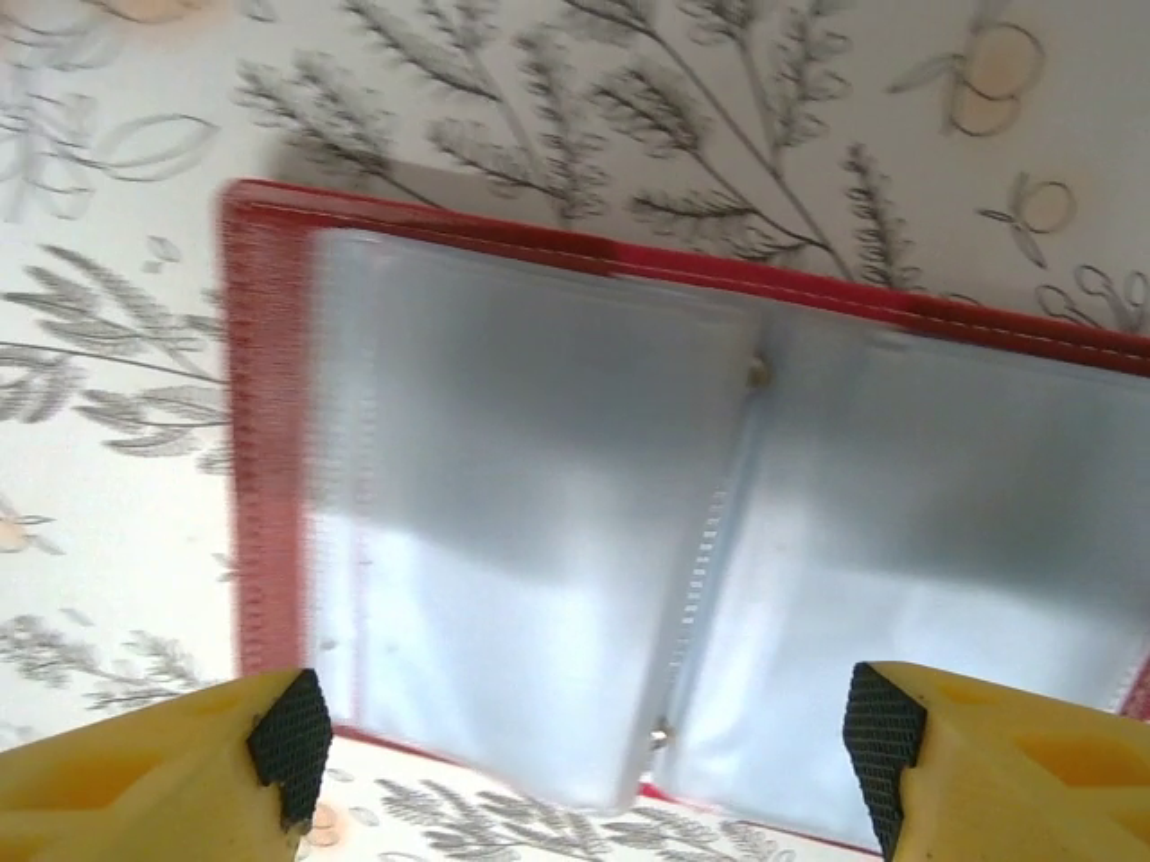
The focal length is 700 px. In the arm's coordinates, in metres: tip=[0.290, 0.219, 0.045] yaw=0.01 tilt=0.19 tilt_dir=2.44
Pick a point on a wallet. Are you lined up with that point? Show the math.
Wallet: at (588, 501)
Going straight down, the gripper lands at: (607, 599)
Offset right in the image: about -0.003 m
Offset up in the image: about 0.018 m
Image right, in the arm's axes = (cos(yaw), sin(yaw)) = (cos(0.01), sin(0.01)) = (1.000, 0.010)
Image up, in the arm's axes = (-sin(yaw), cos(yaw)) = (-0.010, 1.000)
Move = offset right * image right + offset up * image up = -0.003 * (1.000, 0.010) + 0.018 * (-0.010, 1.000) = (-0.003, 0.018) m
Target = tip + move = (0.290, 0.219) + (-0.003, 0.018) = (0.287, 0.237) m
Length of the move = sqrt((-0.003)^2 + 0.018^2) = 0.018 m
Lined up (within 0.02 m)? 0.018 < 0.02, so yes
